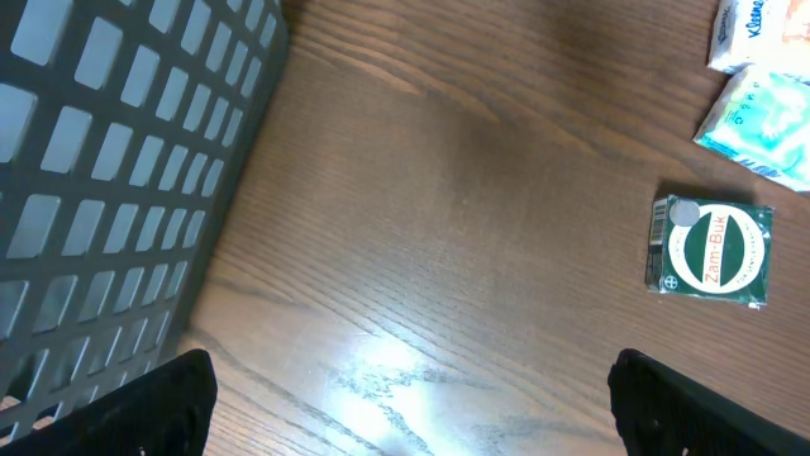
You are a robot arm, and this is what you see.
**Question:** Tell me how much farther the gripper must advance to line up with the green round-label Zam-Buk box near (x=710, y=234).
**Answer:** about 159 mm

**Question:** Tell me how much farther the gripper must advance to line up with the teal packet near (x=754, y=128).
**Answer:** about 185 mm

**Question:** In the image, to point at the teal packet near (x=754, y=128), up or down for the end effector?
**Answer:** up

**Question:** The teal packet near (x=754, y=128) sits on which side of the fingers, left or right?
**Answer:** right

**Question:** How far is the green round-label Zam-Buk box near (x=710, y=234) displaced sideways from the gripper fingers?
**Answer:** 192 mm right

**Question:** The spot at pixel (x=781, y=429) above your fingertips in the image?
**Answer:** no

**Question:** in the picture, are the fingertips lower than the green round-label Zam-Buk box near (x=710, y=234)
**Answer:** yes

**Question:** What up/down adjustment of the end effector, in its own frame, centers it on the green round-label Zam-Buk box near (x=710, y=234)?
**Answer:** 44 mm down

